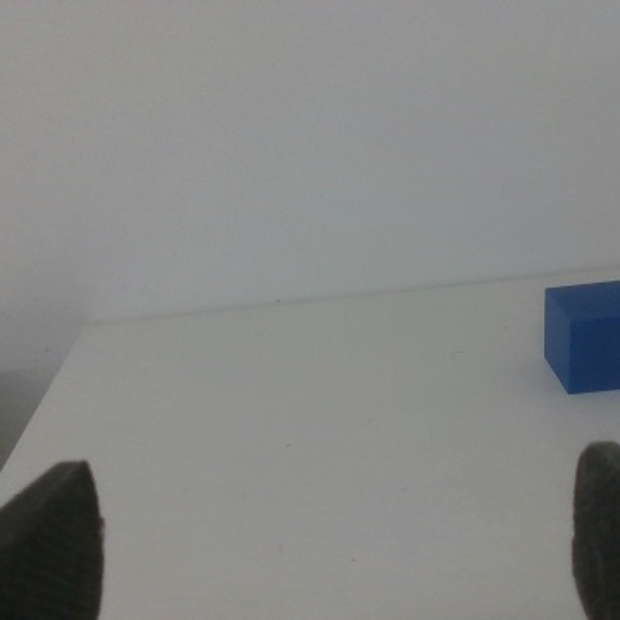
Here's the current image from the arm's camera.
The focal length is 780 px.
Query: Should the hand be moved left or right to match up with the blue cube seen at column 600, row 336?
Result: Right.
